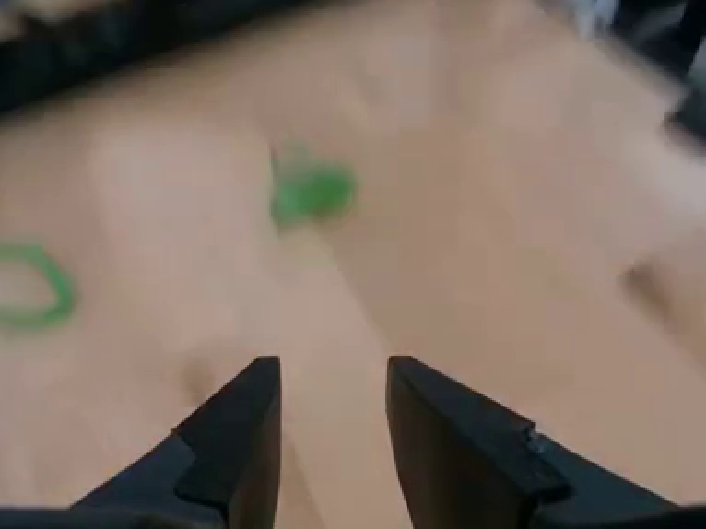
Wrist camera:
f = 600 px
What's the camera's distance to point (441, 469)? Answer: The depth is 8.5 centimetres.
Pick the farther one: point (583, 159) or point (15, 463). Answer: Point (583, 159) is the more distant one.
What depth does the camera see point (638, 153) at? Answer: Depth: 28.0 centimetres.
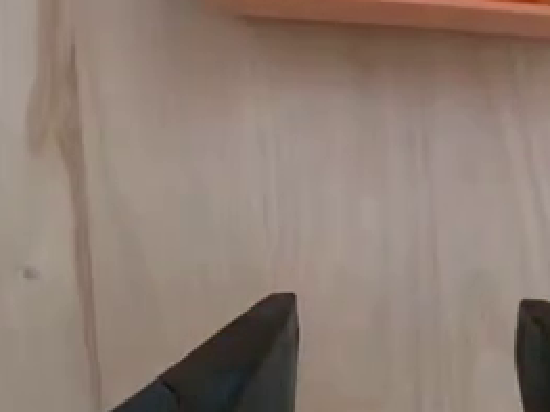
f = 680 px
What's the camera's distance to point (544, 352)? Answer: The depth is 9.1 centimetres.
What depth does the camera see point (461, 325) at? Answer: Depth: 18.6 centimetres.
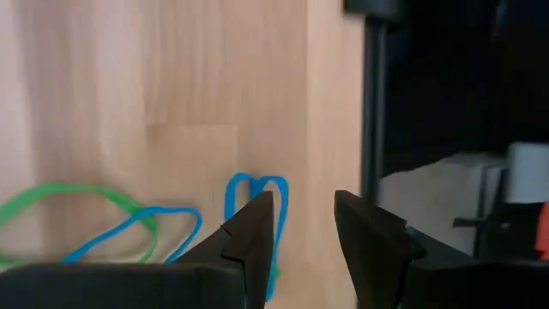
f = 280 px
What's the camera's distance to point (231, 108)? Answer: The depth is 15.4 centimetres.
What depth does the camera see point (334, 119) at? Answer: Depth: 18.3 centimetres.
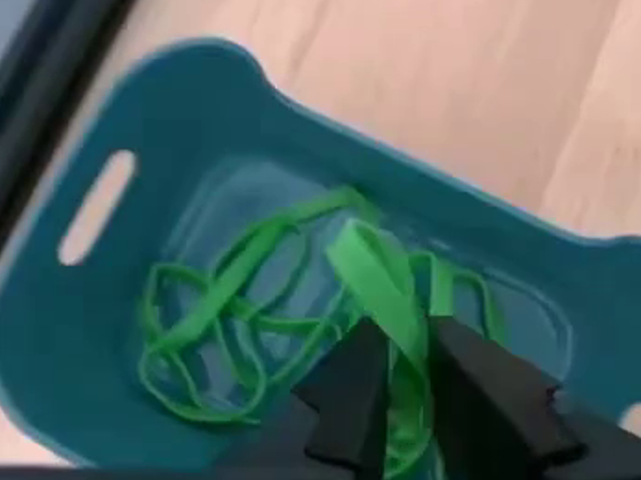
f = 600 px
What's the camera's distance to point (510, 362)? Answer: The depth is 8.3 centimetres.
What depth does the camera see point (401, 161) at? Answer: Depth: 15.9 centimetres.
